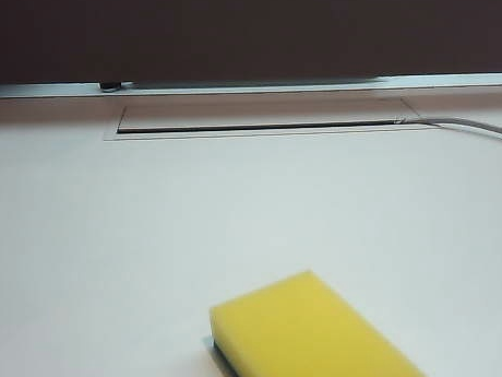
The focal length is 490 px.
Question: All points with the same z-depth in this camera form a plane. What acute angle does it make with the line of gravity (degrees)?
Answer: 29 deg

